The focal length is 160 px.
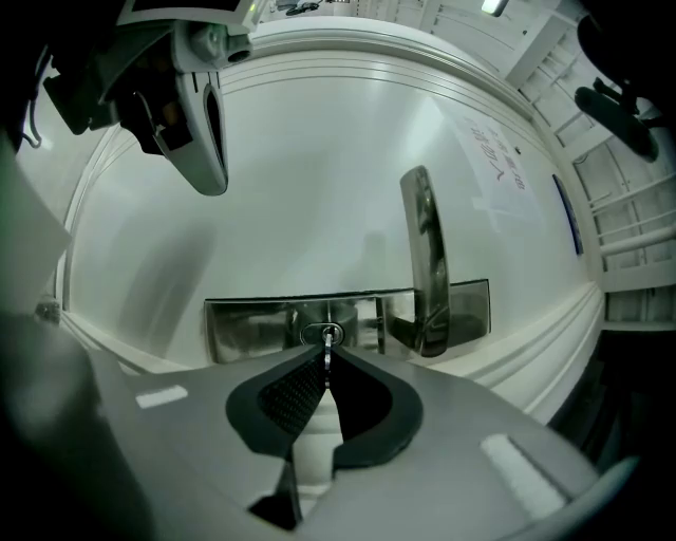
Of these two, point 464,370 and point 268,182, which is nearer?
point 464,370

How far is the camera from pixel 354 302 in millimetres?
138

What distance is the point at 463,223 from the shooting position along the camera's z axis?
169 mm

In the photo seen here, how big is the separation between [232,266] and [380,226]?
0.528ft

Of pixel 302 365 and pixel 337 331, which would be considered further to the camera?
pixel 337 331

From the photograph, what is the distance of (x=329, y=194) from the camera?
165 millimetres

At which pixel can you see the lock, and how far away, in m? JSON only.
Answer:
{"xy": [312, 336], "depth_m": 0.131}

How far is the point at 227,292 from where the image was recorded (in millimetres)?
145

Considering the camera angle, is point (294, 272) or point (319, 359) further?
point (294, 272)

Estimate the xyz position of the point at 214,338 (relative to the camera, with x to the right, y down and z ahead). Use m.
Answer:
(-0.121, 0.070, 0.129)

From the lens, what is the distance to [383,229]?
0.16 m

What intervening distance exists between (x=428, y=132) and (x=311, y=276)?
29.0 centimetres

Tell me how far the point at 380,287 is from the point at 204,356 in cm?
20.2

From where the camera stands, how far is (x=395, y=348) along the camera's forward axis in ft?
0.42

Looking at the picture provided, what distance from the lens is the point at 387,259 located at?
6.21 inches

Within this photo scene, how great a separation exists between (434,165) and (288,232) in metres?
0.22

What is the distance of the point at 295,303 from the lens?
0.14m

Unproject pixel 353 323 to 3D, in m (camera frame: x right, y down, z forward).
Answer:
(0.015, 0.049, 0.134)
